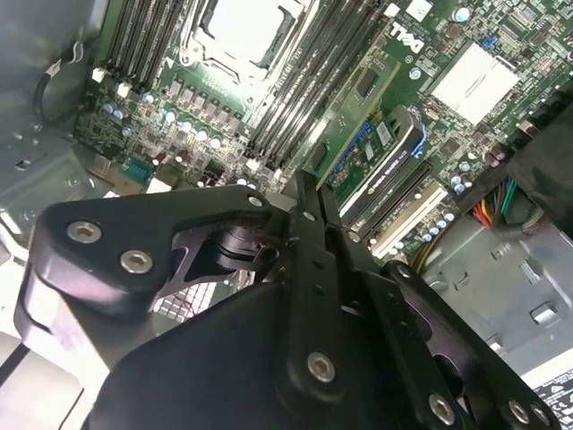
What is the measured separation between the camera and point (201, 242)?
9.9 centimetres

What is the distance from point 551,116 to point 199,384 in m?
0.304

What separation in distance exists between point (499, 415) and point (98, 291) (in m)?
0.088

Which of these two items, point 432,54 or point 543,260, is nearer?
point 543,260

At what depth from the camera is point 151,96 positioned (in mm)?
276

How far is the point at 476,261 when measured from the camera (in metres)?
0.276

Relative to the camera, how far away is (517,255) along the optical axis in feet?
0.806

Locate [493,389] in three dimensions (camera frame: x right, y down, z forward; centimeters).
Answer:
(5.0, 4.2, 8.4)

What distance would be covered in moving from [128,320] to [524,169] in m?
0.267

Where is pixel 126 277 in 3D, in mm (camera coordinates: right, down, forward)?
(-30, 12, 67)

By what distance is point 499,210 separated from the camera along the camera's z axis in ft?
0.857

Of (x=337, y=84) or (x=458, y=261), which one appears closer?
(x=337, y=84)

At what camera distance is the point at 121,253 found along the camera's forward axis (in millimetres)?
71

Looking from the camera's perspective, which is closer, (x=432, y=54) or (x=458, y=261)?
(x=432, y=54)

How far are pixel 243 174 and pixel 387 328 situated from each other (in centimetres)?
24.7

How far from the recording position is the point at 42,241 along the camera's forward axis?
0.217ft

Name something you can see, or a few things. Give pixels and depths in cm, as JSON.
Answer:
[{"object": "processor socket", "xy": [245, 26], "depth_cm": 24.4}]

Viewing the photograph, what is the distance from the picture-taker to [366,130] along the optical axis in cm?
26.9
